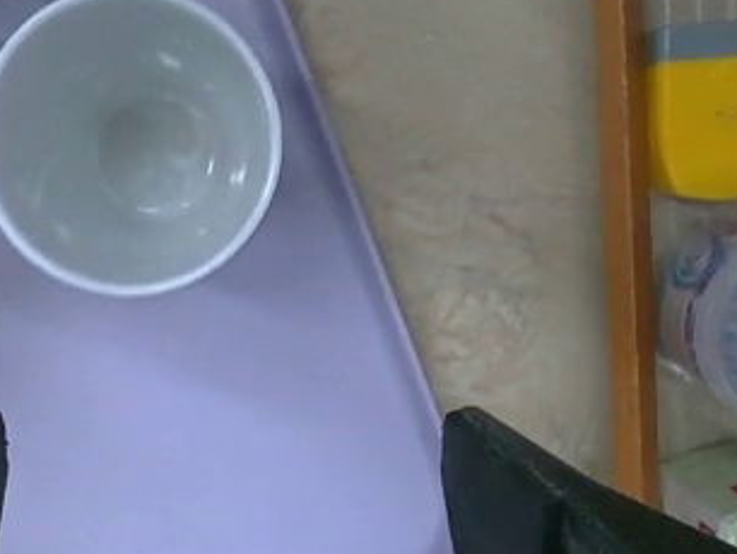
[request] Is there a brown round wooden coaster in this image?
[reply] Nope
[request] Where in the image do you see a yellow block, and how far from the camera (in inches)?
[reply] 726,109, 11.7 in
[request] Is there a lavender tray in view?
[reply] Yep
